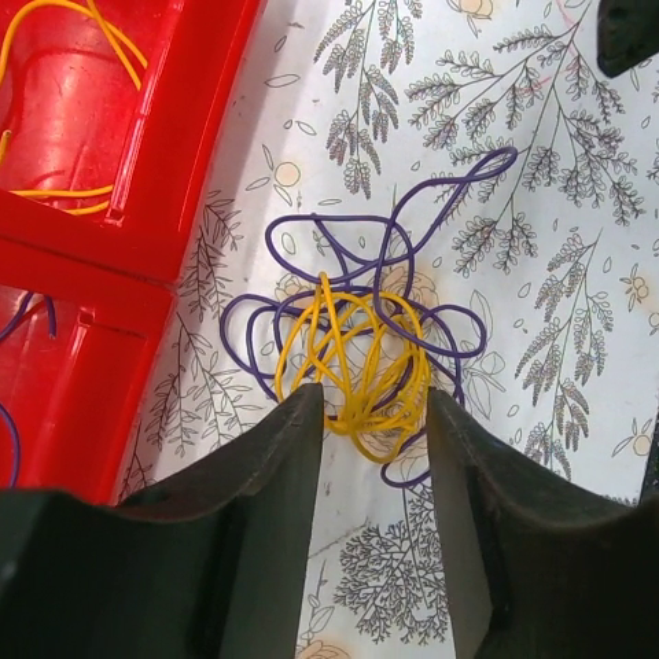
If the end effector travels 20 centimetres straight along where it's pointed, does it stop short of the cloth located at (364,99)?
no
